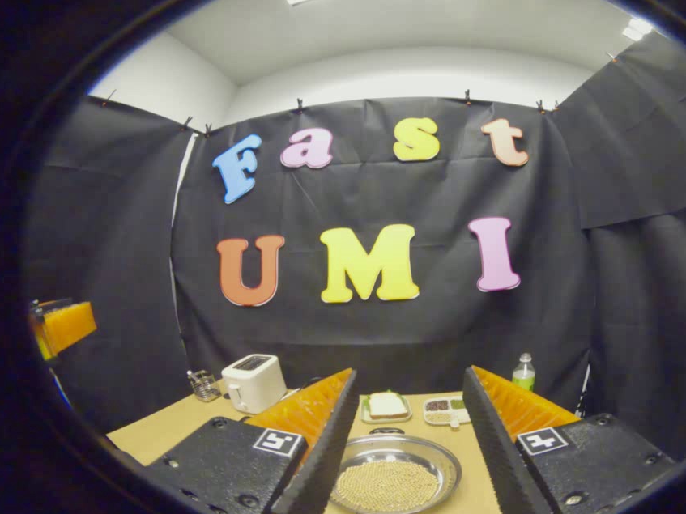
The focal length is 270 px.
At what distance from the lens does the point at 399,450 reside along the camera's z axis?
42.0 cm

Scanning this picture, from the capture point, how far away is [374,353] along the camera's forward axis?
91.1cm

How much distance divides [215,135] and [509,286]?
161.1 centimetres

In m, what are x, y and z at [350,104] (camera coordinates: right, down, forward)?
(-0.018, -0.844, 1.083)

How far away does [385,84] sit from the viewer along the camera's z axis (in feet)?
4.015

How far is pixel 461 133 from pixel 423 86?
57.5 cm

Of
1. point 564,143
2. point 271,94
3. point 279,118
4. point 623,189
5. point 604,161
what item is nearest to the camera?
point 623,189

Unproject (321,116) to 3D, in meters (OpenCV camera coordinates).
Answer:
(-0.150, -0.763, 1.091)

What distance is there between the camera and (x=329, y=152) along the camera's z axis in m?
1.053

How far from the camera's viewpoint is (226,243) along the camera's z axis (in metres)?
1.031

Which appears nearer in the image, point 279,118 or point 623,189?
point 623,189

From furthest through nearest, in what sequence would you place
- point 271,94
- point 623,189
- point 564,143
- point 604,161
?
point 271,94
point 564,143
point 604,161
point 623,189

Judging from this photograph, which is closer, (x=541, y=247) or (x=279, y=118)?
(x=541, y=247)

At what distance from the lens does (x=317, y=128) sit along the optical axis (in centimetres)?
107.8

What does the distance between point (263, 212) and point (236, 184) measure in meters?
0.226

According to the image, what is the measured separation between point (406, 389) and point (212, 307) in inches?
34.60

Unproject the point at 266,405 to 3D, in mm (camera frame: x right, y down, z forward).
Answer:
(-269, 502, 661)

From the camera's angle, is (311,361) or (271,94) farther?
(271,94)

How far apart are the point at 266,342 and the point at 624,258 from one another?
1.399m

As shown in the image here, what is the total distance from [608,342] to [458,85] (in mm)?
1675

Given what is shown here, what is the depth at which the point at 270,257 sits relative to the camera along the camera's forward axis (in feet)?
3.361

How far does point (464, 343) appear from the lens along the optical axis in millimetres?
836

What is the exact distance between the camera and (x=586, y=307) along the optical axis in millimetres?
668
